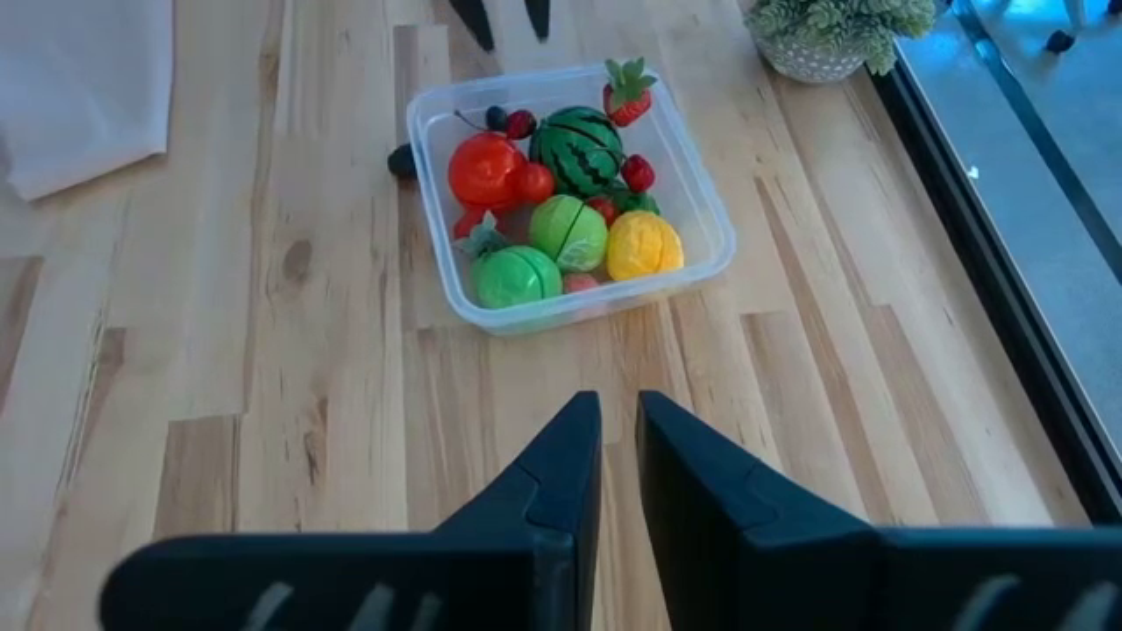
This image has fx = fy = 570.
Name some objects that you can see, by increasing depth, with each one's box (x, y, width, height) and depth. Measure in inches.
1. yellow toy pumpkin: [607, 210, 77, 70]; 14.6 in
2. red toy tomato: [515, 163, 39, 40]; 14.8 in
3. toy watermelon: [529, 107, 93, 91]; 14.8 in
4. clear plastic container: [407, 65, 329, 270]; 15.0 in
5. red toy tomato: [449, 131, 77, 86]; 15.2 in
6. toy strawberry: [454, 210, 56, 49]; 15.2 in
7. toy strawberry: [603, 58, 54, 70]; 15.3 in
8. red toy cherry: [507, 110, 29, 30]; 15.3 in
9. toy strawberry: [605, 182, 56, 34]; 15.6 in
10. red toy cherry: [621, 154, 35, 39]; 15.8 in
11. white cloth: [0, 0, 174, 200]; 17.2 in

